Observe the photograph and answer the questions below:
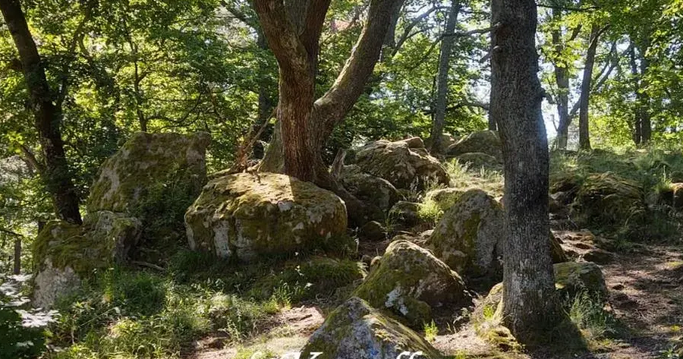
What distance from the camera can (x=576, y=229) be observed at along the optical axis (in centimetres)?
922

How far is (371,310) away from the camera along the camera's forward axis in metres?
4.46

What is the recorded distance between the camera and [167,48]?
1267 centimetres

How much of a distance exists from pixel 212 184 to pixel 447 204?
403 centimetres

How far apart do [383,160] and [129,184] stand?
15.6 ft

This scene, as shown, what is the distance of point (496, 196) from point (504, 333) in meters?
5.18

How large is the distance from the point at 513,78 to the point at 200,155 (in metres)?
6.52

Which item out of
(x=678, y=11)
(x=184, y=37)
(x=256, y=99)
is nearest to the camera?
(x=678, y=11)

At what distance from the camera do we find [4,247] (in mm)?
20519

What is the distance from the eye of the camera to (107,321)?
6.36 metres

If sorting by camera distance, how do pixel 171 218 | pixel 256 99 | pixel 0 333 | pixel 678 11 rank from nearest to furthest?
pixel 0 333 < pixel 678 11 < pixel 171 218 < pixel 256 99

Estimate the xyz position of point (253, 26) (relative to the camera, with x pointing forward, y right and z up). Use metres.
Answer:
(16.03, -2.56, 4.44)

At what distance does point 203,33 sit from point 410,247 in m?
7.98

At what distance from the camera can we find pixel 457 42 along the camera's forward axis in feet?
55.2

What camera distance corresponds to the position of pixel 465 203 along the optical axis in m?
7.48

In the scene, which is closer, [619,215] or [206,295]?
[206,295]

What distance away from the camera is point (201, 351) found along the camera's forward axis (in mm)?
5656

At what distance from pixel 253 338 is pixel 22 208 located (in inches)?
392

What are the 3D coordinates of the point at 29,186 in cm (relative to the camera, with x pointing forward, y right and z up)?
(1270, -705, -16)

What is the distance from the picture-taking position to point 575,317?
17.7 feet

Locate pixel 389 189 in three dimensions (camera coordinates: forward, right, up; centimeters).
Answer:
(1018, 91, -19)

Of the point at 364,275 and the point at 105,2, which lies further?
the point at 105,2

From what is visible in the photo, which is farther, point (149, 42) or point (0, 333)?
point (149, 42)
